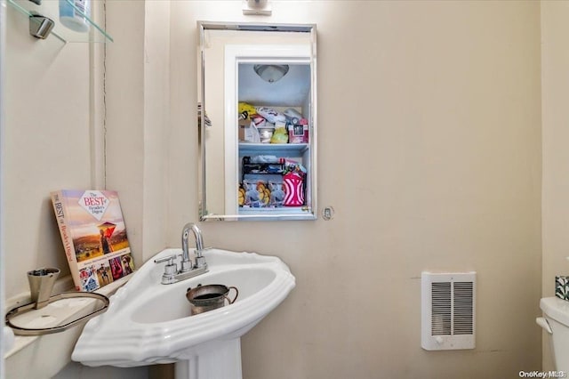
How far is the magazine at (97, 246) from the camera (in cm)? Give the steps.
Edges: (70, 189), (97, 289)
Real size ≈ 29.2 cm
Size in the image = √((97 − 70)² + (289 − 189)²) = 104 px
Focal length ≈ 250 px
Depth = focal length × real size / size in the image = 250 × 29.2 / 104 = 70.2 cm
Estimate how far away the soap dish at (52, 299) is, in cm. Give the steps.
Edges: (9, 327), (109, 299)
Real size ≈ 21.3 cm
Size in the image = √((109 − 9)² + (327 − 299)²) = 104 px
Depth = focal length × real size / size in the image = 250 × 21.3 / 104 = 51.2 cm
